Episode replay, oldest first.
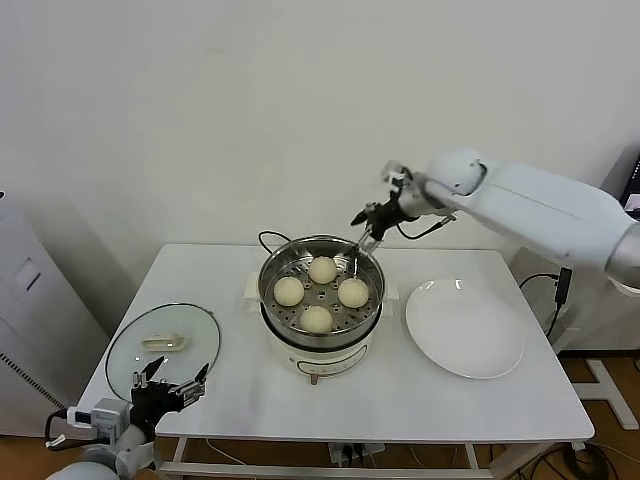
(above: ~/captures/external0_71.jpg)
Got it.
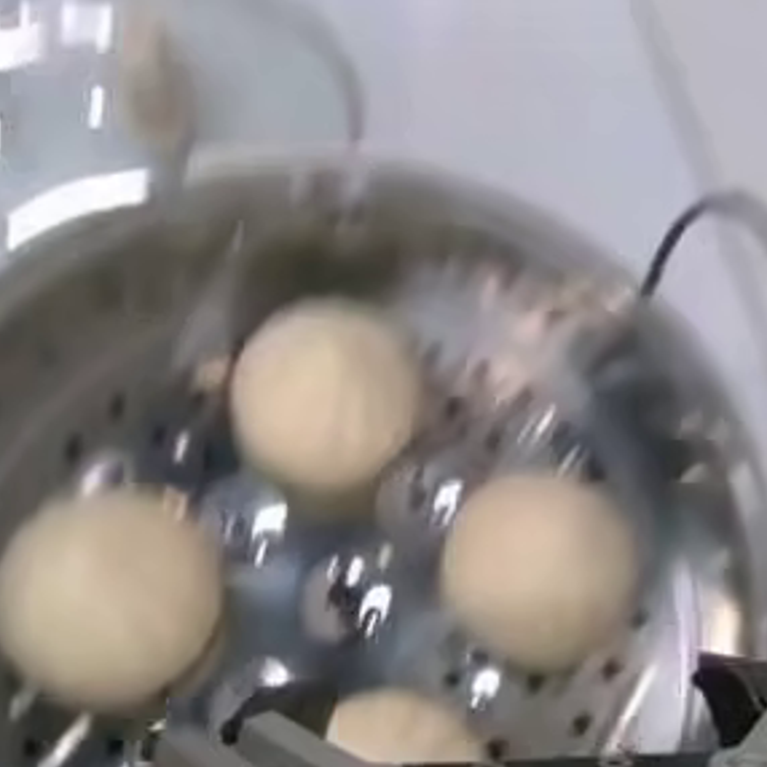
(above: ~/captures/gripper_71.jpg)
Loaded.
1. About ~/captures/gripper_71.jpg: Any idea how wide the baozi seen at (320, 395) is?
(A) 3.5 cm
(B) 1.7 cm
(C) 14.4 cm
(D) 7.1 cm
D
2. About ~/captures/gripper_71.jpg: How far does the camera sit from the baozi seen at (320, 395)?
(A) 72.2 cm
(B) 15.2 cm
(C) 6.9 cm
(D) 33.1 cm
D
